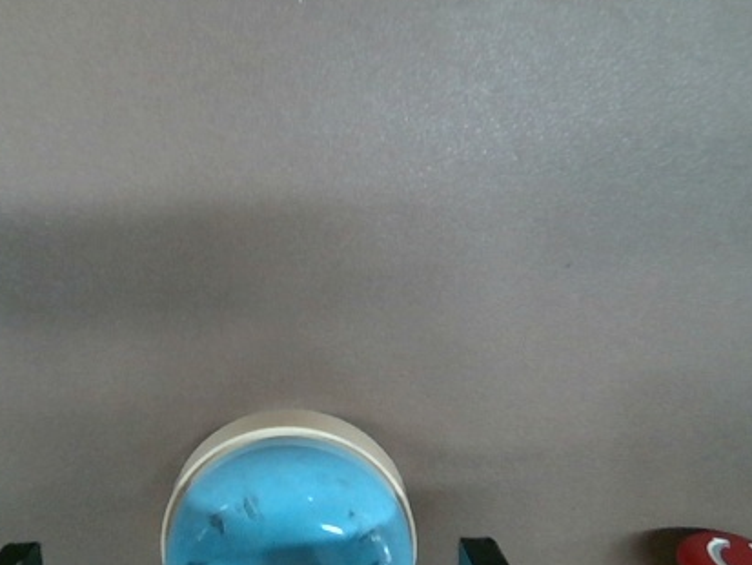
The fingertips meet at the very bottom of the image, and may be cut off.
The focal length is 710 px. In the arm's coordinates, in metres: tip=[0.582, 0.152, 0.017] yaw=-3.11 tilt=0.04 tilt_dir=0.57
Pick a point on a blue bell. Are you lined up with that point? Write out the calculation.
Blue bell: at (290, 549)
Spot straight below the gripper: (250, 553)
Gap right in the picture ≈ 0.010 m
Gap up in the picture ≈ 0.008 m
Picture right, in the arm's axes = (cos(yaw), sin(yaw)) = (cos(-3.11), sin(-3.11)) = (-1.000, -0.032)
Picture up, in the arm's axes = (-sin(yaw), cos(yaw)) = (0.032, -1.000)
Move = gap right × picture right + gap up × picture up = 0.010 × (-1.000, -0.032) + 0.008 × (0.032, -1.000) = (-0.010, -0.008) m
Target = tip + move = (0.582, 0.152) + (-0.010, -0.008) = (0.572, 0.144) m
Distance to move = √((-0.010)² + (-0.008)²) = 0.013 m
Lined up (within 0.02 m)? 0.013 < 0.02, so yes
